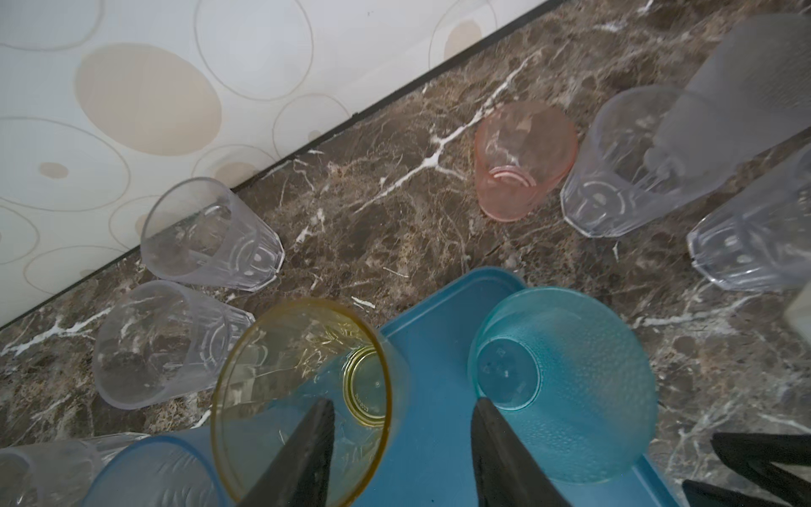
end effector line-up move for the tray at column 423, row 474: 1.9 cm to the right / 15.9 cm down.
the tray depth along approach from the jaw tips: 6.7 cm.
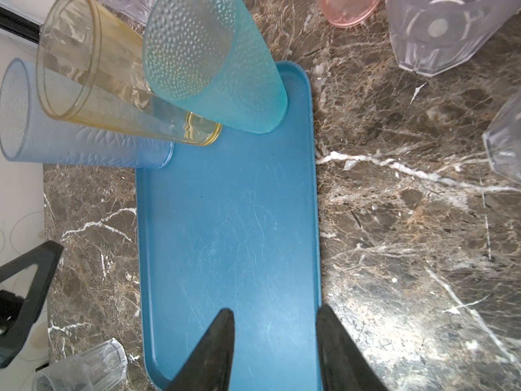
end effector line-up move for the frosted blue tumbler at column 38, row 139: 20.1 cm to the left / 4.2 cm up.
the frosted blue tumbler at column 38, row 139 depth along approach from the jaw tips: 12.8 cm.
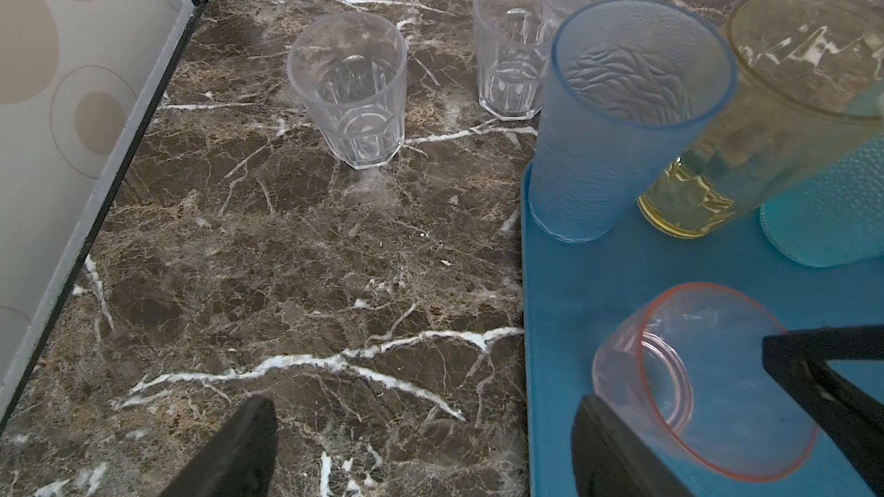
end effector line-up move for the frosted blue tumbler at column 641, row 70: 12.5 cm to the right / 4.7 cm up.
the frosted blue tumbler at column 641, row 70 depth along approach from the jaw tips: 16.5 cm.
